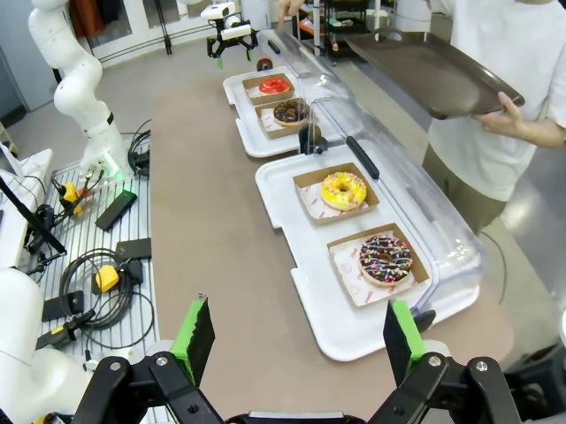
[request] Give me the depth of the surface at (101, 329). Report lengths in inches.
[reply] The depth is 26.0 in.
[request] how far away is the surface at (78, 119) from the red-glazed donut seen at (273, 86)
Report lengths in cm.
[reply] About 62.3 cm.
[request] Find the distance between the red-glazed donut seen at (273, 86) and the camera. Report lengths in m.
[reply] 0.932 m from the camera.
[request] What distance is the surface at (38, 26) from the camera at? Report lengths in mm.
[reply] 535 mm.
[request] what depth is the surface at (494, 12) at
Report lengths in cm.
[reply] Approximately 46.0 cm.
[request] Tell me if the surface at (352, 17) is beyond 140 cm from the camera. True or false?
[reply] True.
